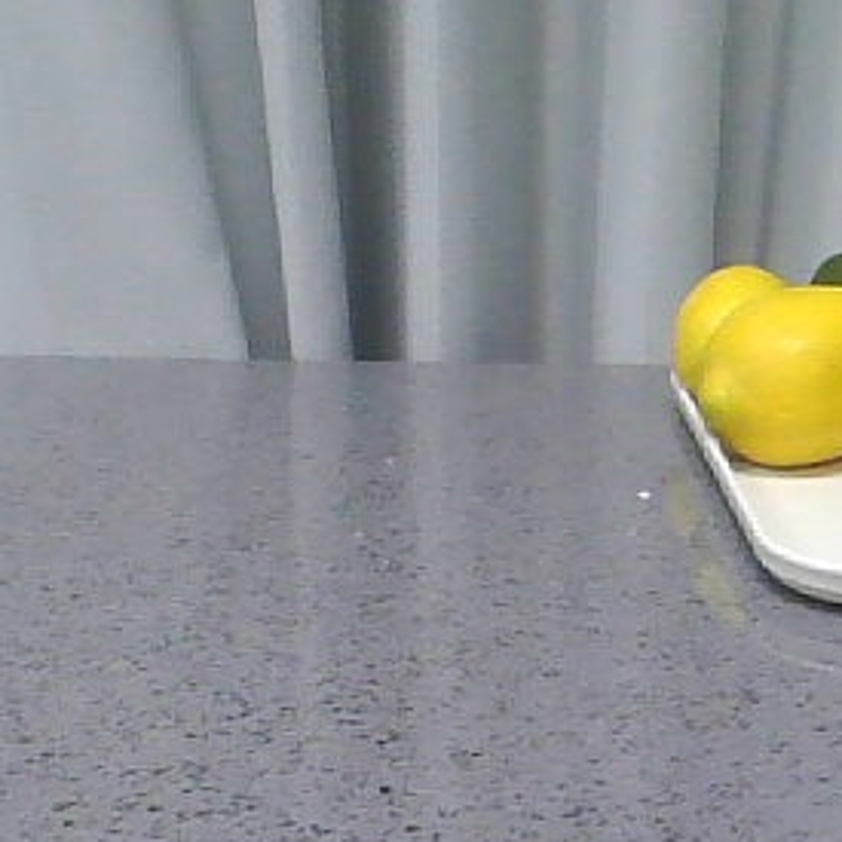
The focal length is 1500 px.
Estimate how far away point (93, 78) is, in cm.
65.5
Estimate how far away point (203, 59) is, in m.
0.67
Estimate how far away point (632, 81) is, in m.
0.67
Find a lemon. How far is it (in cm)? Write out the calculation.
Pixel: (803, 375)
Endpoints: (802, 286), (802, 463)
Size in the image = 463 - 286 = 177 px
Real size ~ 6.3 cm
Distance from the camera = focal length * real size / size in the image = 1500 * 6.3 / 177 = 53.4 cm
